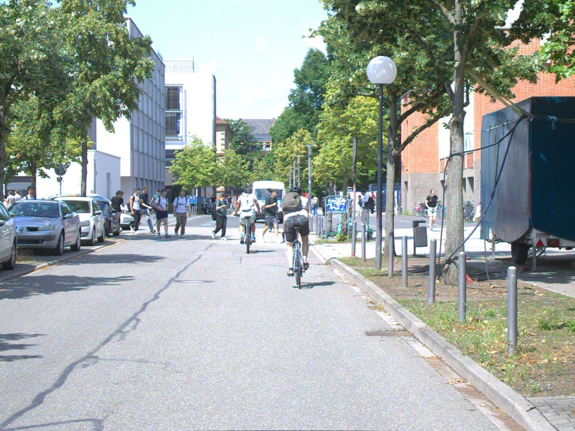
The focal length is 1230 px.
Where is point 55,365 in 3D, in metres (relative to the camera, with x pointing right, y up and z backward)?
(-2.10, -1.35, -11.15)

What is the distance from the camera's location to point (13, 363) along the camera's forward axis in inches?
440

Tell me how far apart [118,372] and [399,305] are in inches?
248

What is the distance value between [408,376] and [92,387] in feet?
8.79

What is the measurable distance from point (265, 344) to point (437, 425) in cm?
462

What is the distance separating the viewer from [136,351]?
474 inches

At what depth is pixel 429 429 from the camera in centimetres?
802

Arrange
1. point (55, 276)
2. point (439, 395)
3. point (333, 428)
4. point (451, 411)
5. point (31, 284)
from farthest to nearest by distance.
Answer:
point (55, 276) → point (31, 284) → point (439, 395) → point (451, 411) → point (333, 428)

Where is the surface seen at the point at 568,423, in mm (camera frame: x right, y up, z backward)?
(1803, -1329, -7906)

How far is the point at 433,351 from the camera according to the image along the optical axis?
12247mm

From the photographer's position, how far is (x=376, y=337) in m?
13.5

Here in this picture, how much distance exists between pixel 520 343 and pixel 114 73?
104ft

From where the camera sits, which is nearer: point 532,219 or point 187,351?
point 187,351

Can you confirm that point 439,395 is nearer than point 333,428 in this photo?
No

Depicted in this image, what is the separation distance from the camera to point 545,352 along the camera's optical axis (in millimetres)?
10697

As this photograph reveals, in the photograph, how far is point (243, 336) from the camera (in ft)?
44.4

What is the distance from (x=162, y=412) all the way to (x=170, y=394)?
2.58ft

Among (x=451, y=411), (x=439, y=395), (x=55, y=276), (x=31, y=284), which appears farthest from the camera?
(x=55, y=276)

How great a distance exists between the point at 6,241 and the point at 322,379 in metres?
13.9

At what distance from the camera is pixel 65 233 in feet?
99.7

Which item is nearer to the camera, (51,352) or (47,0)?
(51,352)

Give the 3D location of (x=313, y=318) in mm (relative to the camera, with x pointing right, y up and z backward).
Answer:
(334, -1288, -15563)

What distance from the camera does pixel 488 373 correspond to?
1002 cm
